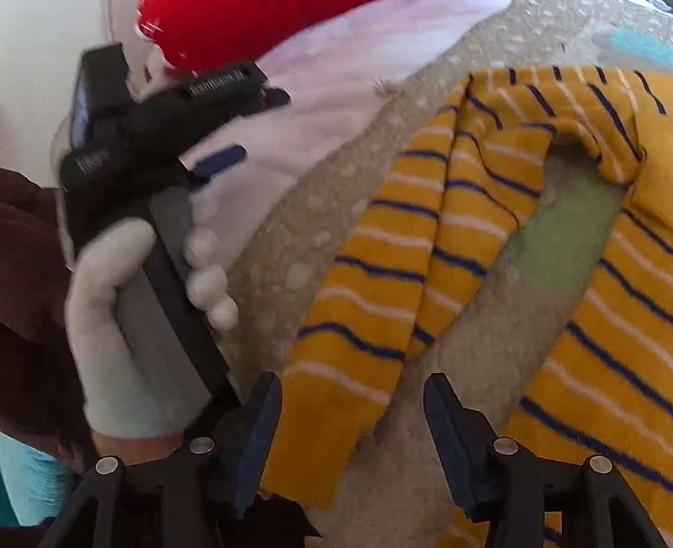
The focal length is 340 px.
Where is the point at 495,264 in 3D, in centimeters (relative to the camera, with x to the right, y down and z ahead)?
(8.3, -0.5, 16.3)

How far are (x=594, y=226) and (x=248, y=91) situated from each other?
0.203 metres

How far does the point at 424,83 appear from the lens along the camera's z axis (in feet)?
0.823

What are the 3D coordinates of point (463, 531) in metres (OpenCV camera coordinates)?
(0.054, 0.111, 0.107)

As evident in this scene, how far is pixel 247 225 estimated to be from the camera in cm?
25.1

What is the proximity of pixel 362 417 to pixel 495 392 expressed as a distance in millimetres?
62

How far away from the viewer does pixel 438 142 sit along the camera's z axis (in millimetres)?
189

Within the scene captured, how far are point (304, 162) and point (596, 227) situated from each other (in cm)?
21.4

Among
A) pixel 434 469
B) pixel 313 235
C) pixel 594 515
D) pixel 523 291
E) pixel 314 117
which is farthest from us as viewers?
pixel 314 117

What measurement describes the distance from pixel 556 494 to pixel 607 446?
0.233 feet

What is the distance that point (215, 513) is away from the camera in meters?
0.060

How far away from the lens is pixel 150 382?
126 millimetres

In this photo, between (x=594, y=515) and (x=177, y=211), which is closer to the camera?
(x=594, y=515)

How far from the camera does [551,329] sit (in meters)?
0.136

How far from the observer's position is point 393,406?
0.150 m

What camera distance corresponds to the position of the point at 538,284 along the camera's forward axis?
14.9 cm

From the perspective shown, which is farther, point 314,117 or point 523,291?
point 314,117

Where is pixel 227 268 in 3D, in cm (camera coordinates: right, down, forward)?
(-8.1, -0.5, 24.1)

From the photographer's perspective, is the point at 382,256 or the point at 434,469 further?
the point at 382,256

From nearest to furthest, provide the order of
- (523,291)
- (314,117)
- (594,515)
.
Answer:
(594,515)
(523,291)
(314,117)

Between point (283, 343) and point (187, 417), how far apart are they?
75 millimetres

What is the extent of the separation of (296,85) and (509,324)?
33.0cm

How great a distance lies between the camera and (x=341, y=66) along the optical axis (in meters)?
0.320
